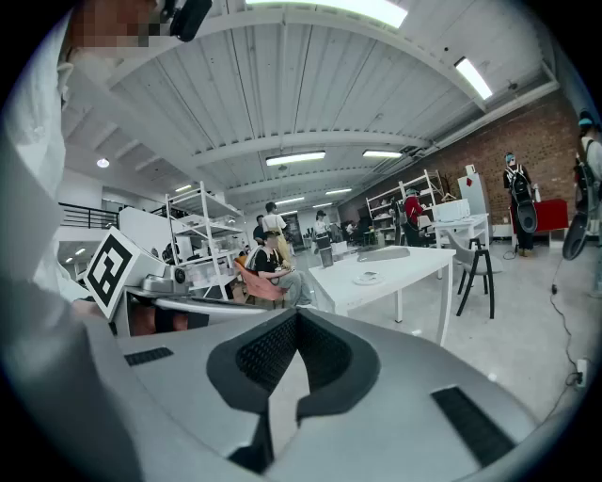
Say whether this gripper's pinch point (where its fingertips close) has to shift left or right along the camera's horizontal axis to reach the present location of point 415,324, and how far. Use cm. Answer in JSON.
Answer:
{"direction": "right", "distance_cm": 108.4}

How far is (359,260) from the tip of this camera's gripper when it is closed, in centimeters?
95.9

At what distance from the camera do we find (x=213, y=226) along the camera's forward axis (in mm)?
1723

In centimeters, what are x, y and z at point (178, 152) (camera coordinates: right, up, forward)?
(-196.7, 140.8, 165.6)

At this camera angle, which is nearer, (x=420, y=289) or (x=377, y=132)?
(x=420, y=289)

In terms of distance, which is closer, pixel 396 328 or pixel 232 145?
pixel 396 328

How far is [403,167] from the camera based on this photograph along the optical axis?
3873 millimetres

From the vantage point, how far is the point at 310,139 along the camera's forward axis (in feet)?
7.566

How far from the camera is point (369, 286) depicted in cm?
55.0

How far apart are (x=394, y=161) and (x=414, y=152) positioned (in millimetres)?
664

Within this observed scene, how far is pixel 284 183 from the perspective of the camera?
168.44 inches

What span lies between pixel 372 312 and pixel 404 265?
1052mm

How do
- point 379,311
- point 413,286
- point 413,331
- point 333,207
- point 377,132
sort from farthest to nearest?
point 333,207
point 377,132
point 413,286
point 379,311
point 413,331

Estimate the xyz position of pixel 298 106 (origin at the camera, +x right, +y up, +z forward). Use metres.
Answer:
(-0.020, 1.965, 1.659)

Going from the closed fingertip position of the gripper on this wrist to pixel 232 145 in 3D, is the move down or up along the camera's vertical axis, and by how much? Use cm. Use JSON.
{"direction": "up", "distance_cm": 170.2}

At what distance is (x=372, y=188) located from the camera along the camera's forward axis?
5.546 m

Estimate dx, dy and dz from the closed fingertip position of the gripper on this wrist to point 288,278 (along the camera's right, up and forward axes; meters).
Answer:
(-0.150, -0.471, 1.754)

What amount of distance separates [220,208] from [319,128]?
2.360m

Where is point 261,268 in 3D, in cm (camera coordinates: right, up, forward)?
(-50.2, -39.3, 182.1)

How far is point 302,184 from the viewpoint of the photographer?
4942mm

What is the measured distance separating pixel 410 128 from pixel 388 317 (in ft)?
12.703

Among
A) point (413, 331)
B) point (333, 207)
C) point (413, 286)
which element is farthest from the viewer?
point (333, 207)

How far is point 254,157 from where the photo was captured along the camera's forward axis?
276.6 cm

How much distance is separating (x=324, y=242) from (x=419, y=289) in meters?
1.621

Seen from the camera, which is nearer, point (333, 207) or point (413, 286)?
point (413, 286)

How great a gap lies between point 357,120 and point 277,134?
1517 mm

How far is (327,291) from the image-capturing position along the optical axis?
0.618 metres
